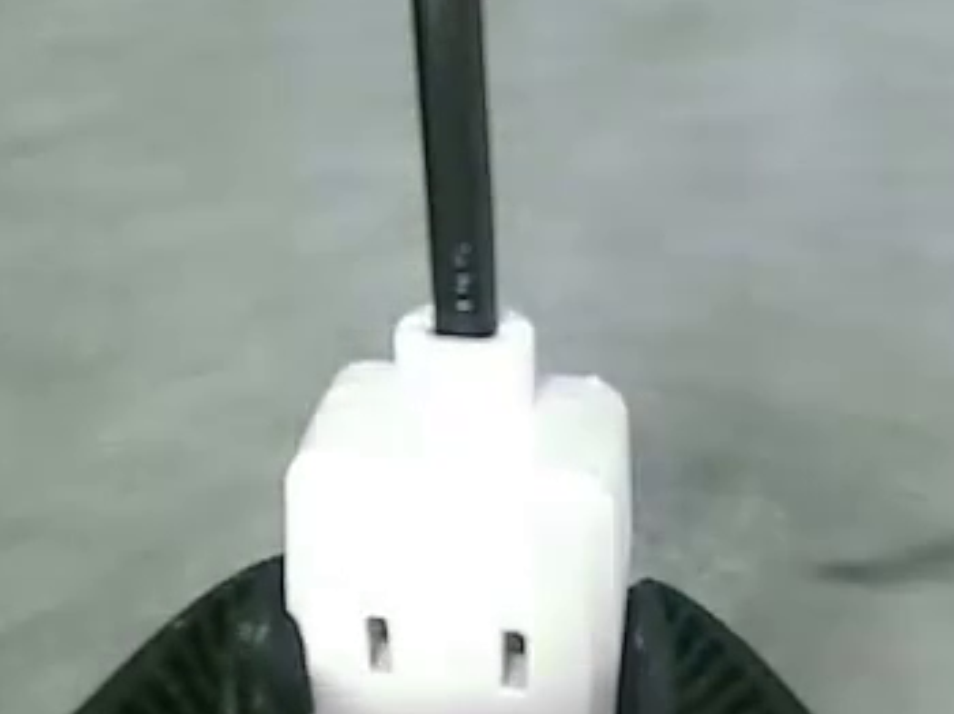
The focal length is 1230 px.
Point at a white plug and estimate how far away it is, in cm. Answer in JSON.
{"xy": [456, 483], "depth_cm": 11.6}
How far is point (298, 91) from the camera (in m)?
0.22
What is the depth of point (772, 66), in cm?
23.8
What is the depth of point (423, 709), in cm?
12.2
